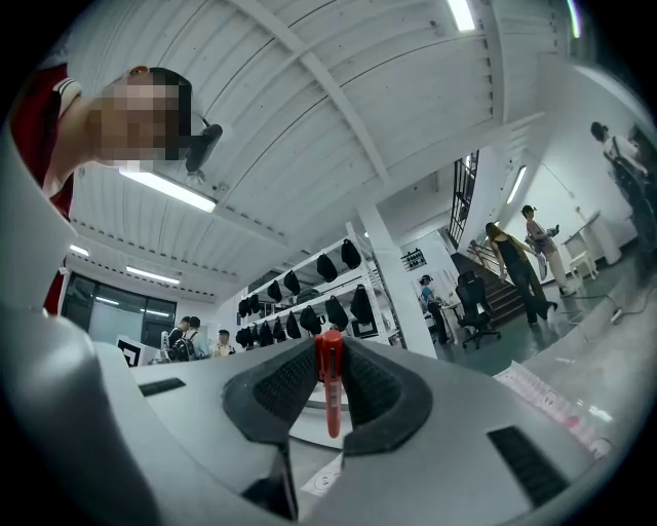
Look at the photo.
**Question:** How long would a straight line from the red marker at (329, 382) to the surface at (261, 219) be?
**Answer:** 252 centimetres.

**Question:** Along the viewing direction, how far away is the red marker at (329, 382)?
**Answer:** 10 centimetres.

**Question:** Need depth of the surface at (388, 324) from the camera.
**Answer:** 128 centimetres.

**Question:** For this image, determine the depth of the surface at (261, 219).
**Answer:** 225 centimetres.

